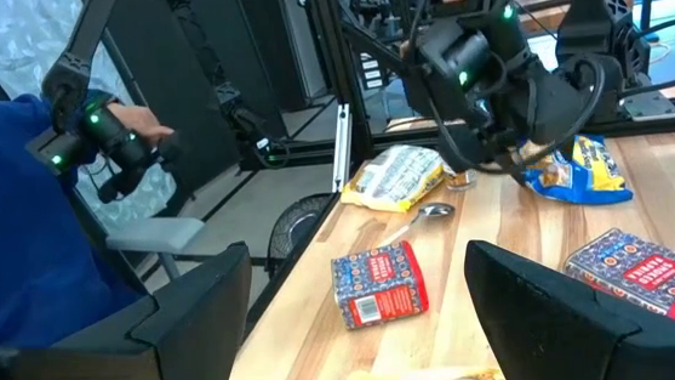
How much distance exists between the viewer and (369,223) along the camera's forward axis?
0.53m

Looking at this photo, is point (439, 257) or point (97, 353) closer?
point (97, 353)

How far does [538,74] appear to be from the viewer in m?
0.37

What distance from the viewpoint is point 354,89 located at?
65.2cm

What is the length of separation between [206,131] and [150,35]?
0.81 meters

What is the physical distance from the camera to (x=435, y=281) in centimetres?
40.2

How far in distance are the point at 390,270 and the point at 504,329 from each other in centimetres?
27.4

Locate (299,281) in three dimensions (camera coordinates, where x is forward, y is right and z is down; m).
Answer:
(0.459, -0.044, 0.106)

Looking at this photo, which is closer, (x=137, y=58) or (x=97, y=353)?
(x=97, y=353)

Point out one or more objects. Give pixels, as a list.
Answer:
- blue sleeve [17, 211]

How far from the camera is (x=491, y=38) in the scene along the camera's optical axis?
1.139 feet

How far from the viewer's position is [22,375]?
0.117ft

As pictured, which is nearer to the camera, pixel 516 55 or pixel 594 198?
pixel 516 55

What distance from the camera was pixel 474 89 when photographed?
1.171 feet

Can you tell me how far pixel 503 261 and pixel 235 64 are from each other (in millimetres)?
3533

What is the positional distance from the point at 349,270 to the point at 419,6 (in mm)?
254

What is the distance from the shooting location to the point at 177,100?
2987 millimetres

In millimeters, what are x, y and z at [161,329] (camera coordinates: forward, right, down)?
(61, -28, 22)
